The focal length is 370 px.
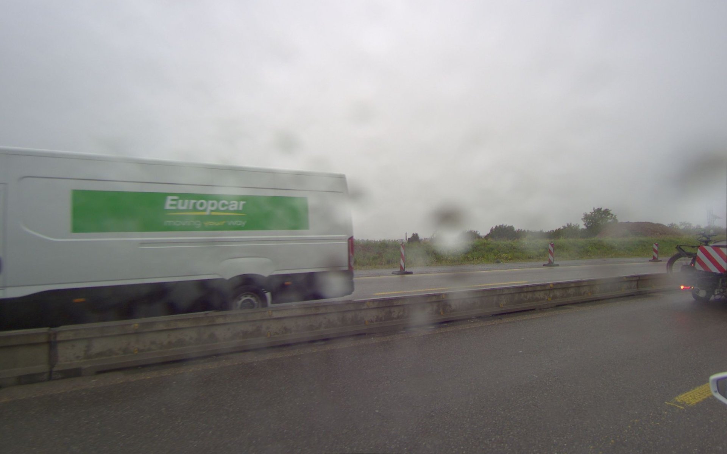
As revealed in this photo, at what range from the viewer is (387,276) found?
7.31 metres

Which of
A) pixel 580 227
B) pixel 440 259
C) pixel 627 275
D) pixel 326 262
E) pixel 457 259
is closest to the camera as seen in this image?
pixel 326 262

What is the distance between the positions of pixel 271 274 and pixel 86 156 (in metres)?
2.98

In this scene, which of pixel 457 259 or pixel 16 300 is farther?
pixel 457 259

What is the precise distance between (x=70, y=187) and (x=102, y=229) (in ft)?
2.06

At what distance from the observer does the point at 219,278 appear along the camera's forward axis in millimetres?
5698

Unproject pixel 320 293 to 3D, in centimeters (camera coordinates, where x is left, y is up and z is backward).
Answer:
(81, -107, -655)

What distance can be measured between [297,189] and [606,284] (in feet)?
23.2

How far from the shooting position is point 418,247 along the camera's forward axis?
26.3m

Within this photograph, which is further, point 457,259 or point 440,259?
point 457,259

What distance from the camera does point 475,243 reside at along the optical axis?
2921 centimetres

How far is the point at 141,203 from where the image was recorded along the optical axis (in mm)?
5310

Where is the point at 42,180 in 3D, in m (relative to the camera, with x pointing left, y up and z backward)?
(4.07, 0.60, -4.68)

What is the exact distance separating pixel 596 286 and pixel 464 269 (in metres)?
7.30

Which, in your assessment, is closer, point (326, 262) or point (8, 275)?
point (8, 275)

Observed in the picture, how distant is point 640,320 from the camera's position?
777 cm

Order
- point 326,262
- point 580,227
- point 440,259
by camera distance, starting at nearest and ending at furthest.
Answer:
point 326,262 → point 580,227 → point 440,259

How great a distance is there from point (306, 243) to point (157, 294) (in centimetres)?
236

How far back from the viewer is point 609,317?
809 centimetres

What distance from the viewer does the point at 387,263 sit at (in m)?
7.32

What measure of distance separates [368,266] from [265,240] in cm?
202

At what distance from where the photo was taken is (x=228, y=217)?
5.87 m

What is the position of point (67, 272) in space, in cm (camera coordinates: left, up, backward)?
(386, -54, -482)
